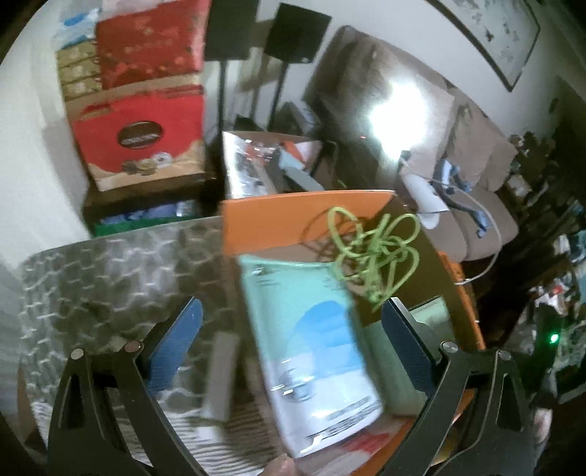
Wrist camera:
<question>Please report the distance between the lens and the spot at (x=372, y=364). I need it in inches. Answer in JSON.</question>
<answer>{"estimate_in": 9}</answer>
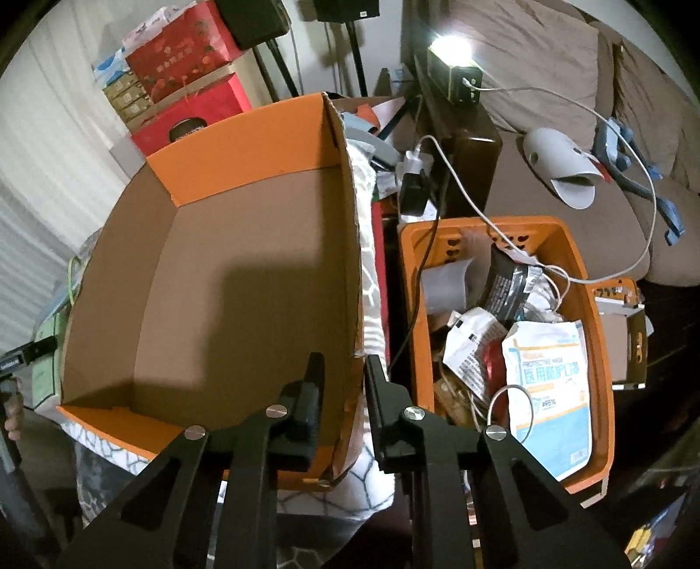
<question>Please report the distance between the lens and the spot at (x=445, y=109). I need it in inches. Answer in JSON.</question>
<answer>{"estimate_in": 14}</answer>
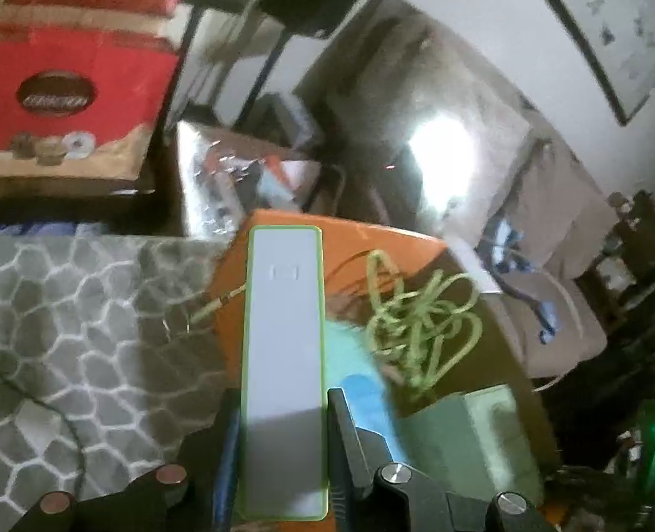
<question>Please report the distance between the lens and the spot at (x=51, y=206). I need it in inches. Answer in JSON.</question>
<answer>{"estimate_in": 20}</answer>
